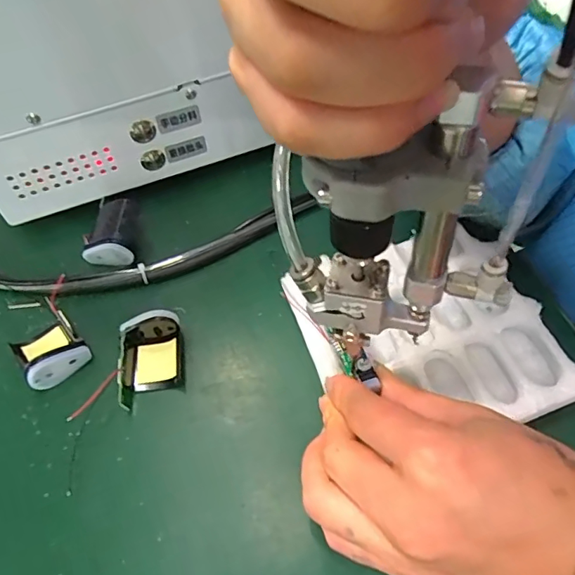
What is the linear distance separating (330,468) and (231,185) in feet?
0.816

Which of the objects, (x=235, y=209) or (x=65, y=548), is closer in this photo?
(x=65, y=548)

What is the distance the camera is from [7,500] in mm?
261

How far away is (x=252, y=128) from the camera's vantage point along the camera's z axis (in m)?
0.373

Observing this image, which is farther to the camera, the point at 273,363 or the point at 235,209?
the point at 235,209

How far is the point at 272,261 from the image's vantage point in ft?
1.133

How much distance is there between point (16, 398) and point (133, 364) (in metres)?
0.069

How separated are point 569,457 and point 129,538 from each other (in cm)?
20.3

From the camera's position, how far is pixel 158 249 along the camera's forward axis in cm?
39.8

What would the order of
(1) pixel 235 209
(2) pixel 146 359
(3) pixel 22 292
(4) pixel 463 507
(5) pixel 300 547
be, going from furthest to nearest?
(1) pixel 235 209
(3) pixel 22 292
(2) pixel 146 359
(5) pixel 300 547
(4) pixel 463 507

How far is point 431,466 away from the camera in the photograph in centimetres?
17.8

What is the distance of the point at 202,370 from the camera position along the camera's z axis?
11.87 inches

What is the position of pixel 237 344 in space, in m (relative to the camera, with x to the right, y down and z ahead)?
(-0.031, 0.036, 0.313)

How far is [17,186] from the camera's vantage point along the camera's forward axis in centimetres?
33.7

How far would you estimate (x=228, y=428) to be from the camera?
10.96 inches

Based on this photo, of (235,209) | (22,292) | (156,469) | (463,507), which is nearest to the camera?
(463,507)

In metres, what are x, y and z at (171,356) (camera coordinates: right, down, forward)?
(-0.070, 0.042, 0.302)

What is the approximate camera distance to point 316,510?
0.214 m

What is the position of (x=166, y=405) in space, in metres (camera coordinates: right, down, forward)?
(-0.069, 0.068, 0.288)

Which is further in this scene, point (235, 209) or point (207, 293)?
point (235, 209)

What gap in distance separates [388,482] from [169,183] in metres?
0.274

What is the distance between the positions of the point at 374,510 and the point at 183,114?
0.895ft

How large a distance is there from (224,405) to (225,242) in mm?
114
